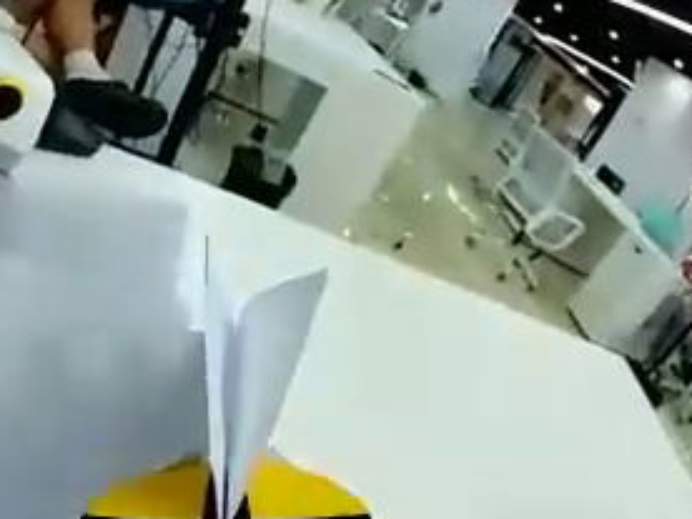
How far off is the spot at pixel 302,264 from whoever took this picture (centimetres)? Roughly 57.6 cm from the viewpoint.
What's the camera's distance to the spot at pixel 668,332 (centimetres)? The spot at pixel 668,332 sits about 358.3 cm away.
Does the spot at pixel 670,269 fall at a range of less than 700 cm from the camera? yep
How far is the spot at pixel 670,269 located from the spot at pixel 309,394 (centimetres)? Around 354.5 cm.
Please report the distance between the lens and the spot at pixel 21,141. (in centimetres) The depth is 23.9 cm.
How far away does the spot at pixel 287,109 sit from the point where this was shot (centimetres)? 213.5 cm from the camera.
